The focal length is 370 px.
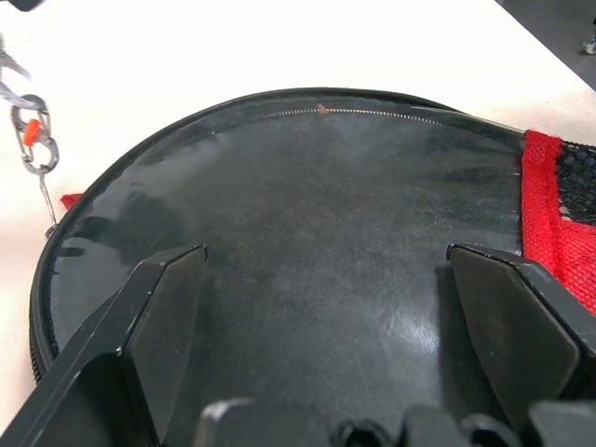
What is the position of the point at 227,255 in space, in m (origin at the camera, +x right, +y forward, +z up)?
(-0.022, 0.115, -0.009)

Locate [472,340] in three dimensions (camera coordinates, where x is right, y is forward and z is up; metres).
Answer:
(0.042, 0.087, -0.027)

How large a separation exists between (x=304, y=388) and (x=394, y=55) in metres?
0.219

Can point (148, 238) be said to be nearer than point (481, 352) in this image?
No

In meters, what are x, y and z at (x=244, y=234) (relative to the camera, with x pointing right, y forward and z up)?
(-0.017, 0.120, -0.002)

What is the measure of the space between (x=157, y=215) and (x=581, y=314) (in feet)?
0.391

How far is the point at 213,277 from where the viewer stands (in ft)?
0.360

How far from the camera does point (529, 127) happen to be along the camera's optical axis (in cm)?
17.0

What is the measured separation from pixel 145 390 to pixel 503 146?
0.470ft

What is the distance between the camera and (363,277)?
0.107 metres

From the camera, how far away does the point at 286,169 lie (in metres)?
0.140

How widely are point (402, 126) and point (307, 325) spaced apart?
0.322 feet

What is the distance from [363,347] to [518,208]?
0.072m

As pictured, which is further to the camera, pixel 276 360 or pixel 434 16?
pixel 434 16

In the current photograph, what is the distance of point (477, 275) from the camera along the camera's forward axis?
0.089 metres

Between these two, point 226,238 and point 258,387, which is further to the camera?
point 226,238

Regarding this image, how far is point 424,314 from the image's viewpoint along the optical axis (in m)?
0.098

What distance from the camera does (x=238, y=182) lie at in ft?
0.449

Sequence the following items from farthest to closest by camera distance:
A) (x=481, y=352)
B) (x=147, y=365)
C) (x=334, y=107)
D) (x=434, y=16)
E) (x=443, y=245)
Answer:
(x=434, y=16) > (x=334, y=107) > (x=443, y=245) > (x=481, y=352) > (x=147, y=365)

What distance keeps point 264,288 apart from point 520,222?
8.3 centimetres

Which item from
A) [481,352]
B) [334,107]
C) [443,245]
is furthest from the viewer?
[334,107]

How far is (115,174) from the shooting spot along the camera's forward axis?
140 millimetres

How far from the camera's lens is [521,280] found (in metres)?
0.072
